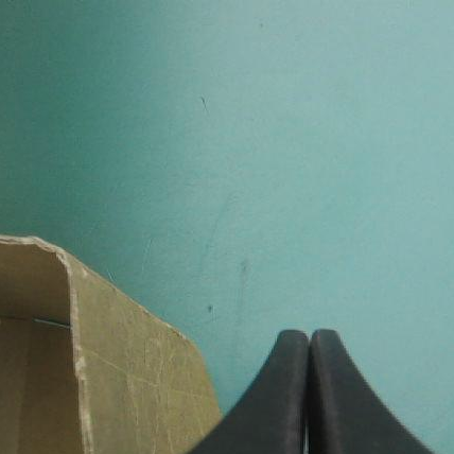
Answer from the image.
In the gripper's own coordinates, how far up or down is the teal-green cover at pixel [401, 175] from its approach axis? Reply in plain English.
Move the gripper 3.2 centimetres down.
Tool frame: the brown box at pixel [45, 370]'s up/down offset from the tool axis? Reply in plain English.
A correction of 12.8 centimetres down.
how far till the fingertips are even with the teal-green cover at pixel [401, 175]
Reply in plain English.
It's 29.7 centimetres.
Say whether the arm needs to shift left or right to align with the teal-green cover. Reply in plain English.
Right, I think.
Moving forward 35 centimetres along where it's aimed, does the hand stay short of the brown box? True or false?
False.
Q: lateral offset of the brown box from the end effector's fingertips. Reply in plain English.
Looks like 16.4 centimetres to the left.
